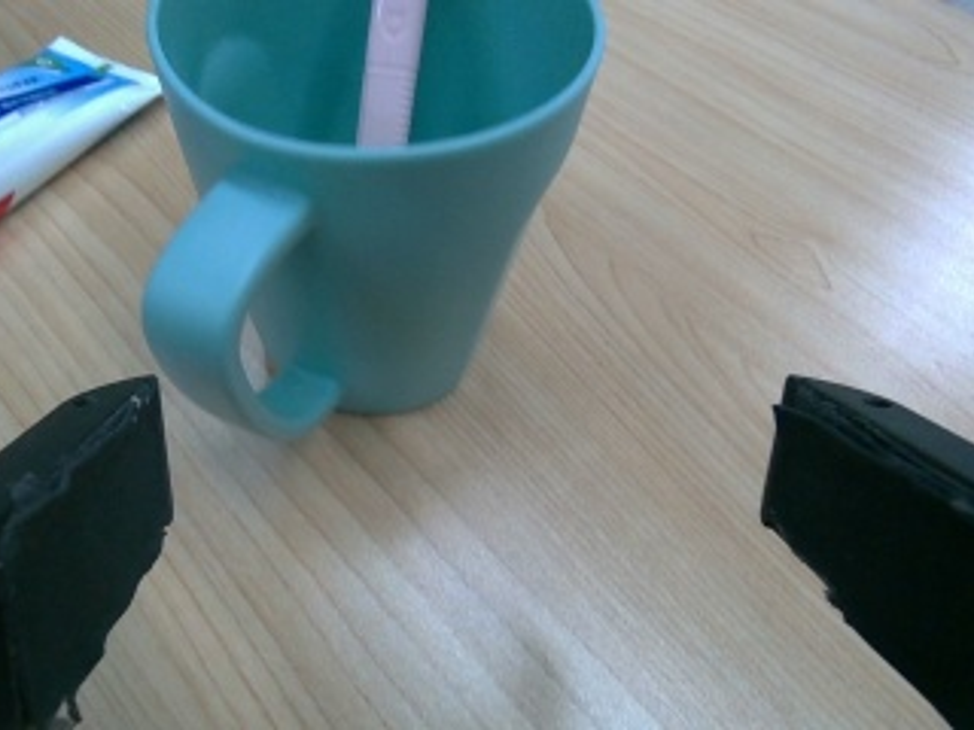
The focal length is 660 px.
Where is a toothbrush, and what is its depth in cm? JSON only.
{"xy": [391, 71], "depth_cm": 15.1}
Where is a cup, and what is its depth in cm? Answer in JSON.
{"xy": [403, 196], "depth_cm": 10.9}
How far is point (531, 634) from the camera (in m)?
0.160
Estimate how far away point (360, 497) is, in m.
0.177
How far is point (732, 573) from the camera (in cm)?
16.9
